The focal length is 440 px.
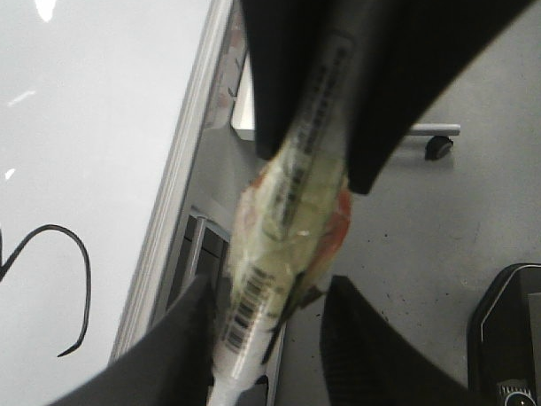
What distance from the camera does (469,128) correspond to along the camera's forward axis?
1153 mm

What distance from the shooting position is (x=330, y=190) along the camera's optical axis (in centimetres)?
8.9

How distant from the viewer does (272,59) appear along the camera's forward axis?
0.250 ft

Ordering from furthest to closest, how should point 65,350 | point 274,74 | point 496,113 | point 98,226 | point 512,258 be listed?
point 496,113 → point 512,258 → point 98,226 → point 65,350 → point 274,74

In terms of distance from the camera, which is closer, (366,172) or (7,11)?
(366,172)

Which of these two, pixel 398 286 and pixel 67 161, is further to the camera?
pixel 398 286

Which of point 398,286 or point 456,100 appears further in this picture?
point 456,100

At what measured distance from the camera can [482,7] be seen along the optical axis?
0.193 feet

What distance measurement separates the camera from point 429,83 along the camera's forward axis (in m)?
0.070

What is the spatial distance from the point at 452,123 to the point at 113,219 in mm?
1087

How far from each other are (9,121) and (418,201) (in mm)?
1012

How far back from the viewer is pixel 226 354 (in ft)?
0.354

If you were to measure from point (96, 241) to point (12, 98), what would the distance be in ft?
0.321

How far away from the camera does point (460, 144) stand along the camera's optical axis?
114.3cm

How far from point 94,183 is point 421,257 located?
36.37 inches

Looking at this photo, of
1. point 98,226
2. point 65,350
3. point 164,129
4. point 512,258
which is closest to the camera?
point 65,350

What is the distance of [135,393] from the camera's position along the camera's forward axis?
67 millimetres

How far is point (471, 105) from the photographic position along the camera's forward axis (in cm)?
117.6

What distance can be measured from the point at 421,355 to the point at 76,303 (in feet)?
0.771

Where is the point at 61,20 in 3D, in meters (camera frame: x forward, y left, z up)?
(0.281, 0.136, 0.118)

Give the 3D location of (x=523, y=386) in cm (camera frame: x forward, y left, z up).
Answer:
(76.4, -43.0, -31.1)

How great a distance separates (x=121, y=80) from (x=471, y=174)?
100.9 centimetres

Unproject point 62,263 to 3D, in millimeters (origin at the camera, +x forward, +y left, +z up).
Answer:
(262, 123, -36)
